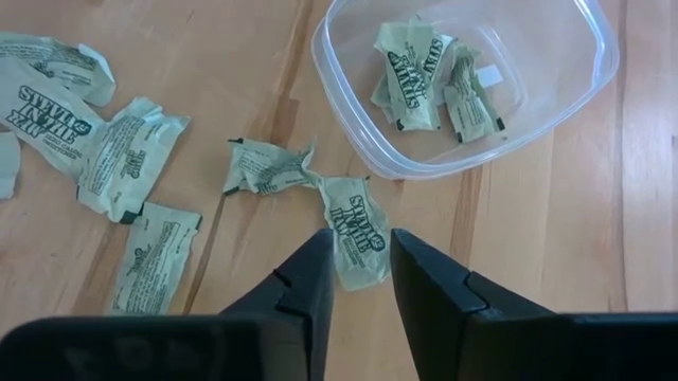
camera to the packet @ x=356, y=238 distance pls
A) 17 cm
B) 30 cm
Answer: A
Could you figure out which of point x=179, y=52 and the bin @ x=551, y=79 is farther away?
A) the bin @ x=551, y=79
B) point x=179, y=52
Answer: A
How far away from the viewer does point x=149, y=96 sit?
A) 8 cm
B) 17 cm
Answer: B
